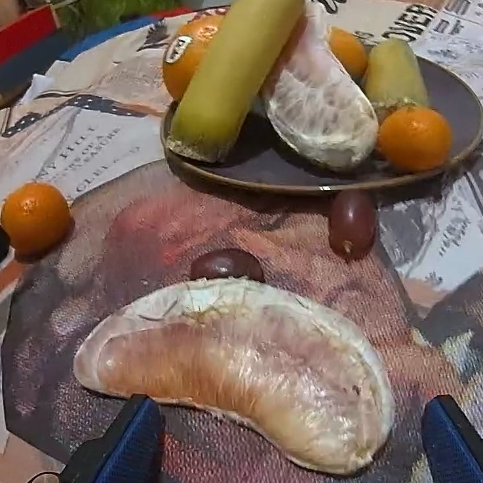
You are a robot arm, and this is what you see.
Hauling the small mandarin at 414,137 over to the peeled pomelo segment, which side of the small mandarin at 414,137 is the trailing side, right or left? right
Which side of the small mandarin at 414,137 do I nudge, left or right, so it ends up farther from the middle of the image? left
With scissors working down from the picture's top, which of the small mandarin at 414,137 or the peeled pomelo segment do they reach first? the small mandarin
